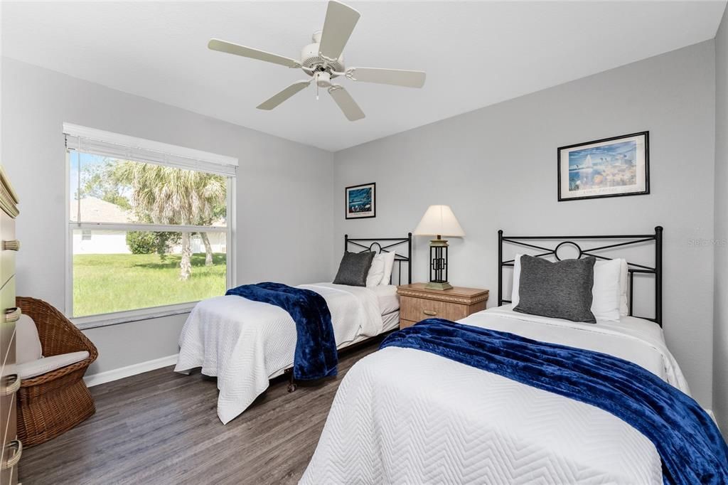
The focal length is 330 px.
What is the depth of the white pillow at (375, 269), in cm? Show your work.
Opposite edges: (380, 253), (372, 286)
True size ≈ 39.2 cm
Apparent size = √((380 − 372)² + (286 − 253)²) = 34 px
Distance from the camera = focal length × true size / apparent size = 330 × 39.2 / 34 = 380.5 cm
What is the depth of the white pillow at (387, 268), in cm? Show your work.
Opposite edges: (389, 252), (385, 285)
True size ≈ 39.7 cm
Apparent size = √((389 − 385)² + (285 − 252)²) = 33 px
Distance from the camera = focal length × true size / apparent size = 330 × 39.7 / 33 = 397.0 cm
